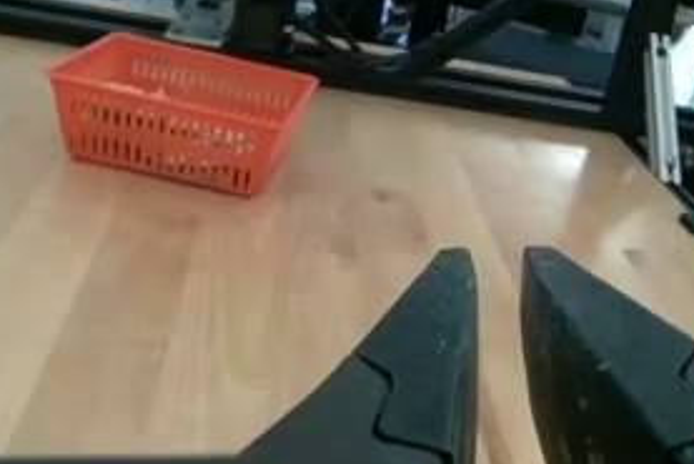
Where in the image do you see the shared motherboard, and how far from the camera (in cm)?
Not in frame.
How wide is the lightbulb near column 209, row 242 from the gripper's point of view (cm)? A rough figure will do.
Not in frame.
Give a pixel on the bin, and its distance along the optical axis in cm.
column 181, row 109, 48 centimeters
